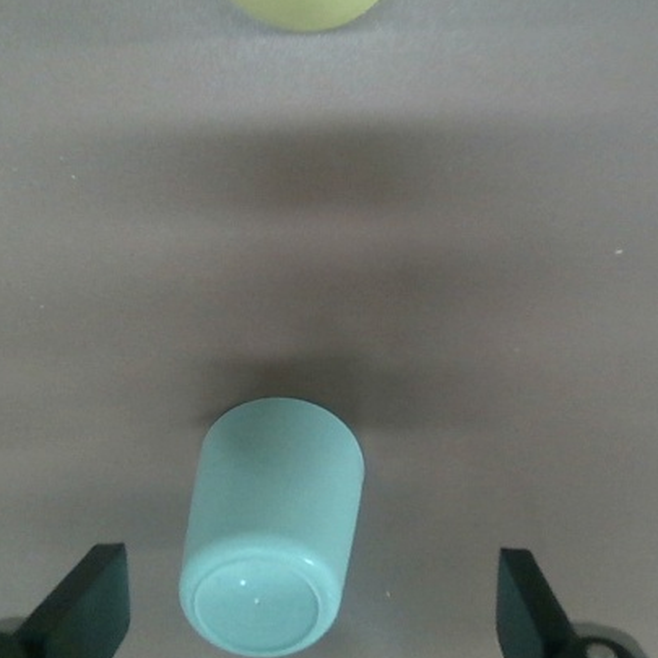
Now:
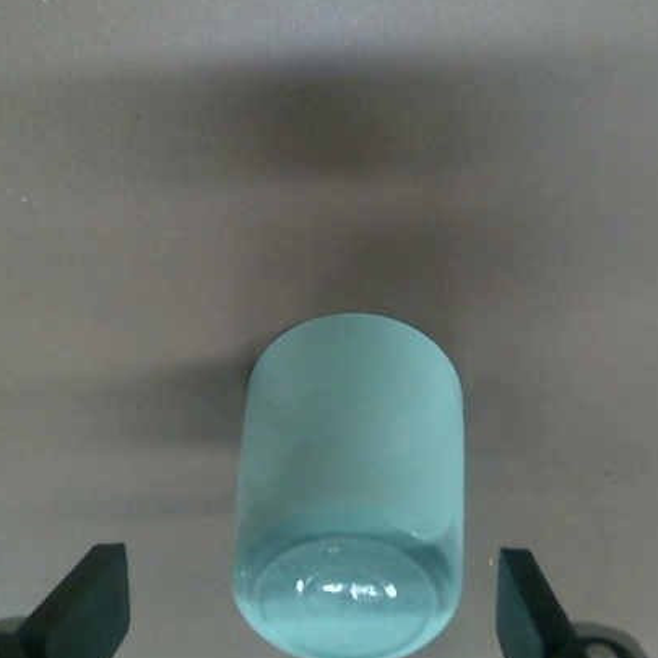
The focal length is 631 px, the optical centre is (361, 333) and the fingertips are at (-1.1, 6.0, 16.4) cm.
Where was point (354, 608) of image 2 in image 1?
[266, 611]
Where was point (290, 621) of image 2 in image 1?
[219, 619]
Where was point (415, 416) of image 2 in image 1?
[320, 476]
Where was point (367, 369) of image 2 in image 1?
[290, 440]
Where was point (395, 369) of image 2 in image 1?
[311, 439]
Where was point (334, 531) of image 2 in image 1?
[255, 556]
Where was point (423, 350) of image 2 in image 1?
[332, 426]
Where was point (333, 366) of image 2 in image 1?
[266, 436]
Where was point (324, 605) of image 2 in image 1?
[244, 608]
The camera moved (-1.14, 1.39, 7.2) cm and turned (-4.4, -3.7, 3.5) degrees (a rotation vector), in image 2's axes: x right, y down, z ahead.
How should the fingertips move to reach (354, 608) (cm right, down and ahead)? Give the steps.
In image 1: (266, 611)
Lens distortion: small
Corrected for the turn = (266, 611) rotated by (4.4, 3.7, -3.5) degrees = (325, 557)
Shift in y = 557 - 608 = -51 px
Pixels from centre = 557 - 333 = 224 px
Depth = (focal length · move down - pixels from centre · move ahead) / shift = (631 · 1.39 - 224 · 7.2) / (-51) = (877.09 - 1612.8) / (-51) = -735.71 / (-51) = 14.4 cm
Right of the camera = (x - centre x) · depth / focal length = (354 - 361) · 14.4 / 631 = -0.2 cm
Down from the camera = (y - centre y) · depth / focal length = (608 - 333) · 14.4 / 631 = 6.3 cm
From the fingertips = (right, down, depth) - fingertips = (-0.2, 6.3, 14.4) - (-1.1, 6.0, 16.4) = (0.9, 0.3, -2.0) cm
Would closing now pinch that exact spot? yes
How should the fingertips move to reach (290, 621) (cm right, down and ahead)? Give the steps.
In image 1: (219, 619)
Lens distortion: small
Corrected for the turn = (219, 619) rotated by (4.4, 3.7, -3.5) degrees = (280, 566)
Shift in y = 566 - 621 = -55 px
Pixels from centre = 566 - 333 = 233 px
Depth = (focal length · move down - pixels from centre · move ahead) / shift = (631 · 1.39 - 233 · 7.2) / (-55) = (877.09 - 1677.6) / (-55) = -800.51 / (-55) = 14.6 cm
Right of the camera = (x - centre x) · depth / focal length = (290 - 361) · 14.6 / 631 = -1.6 cm
Down from the camera = (y - centre y) · depth / focal length = (621 - 333) · 14.6 / 631 = 6.7 cm
From the fingertips = (right, down, depth) - fingertips = (-1.6, 6.7, 14.6) - (-1.1, 6.0, 16.4) = (-0.5, 0.7, -1.8) cm
Would closing now pinch that exact spot? yes
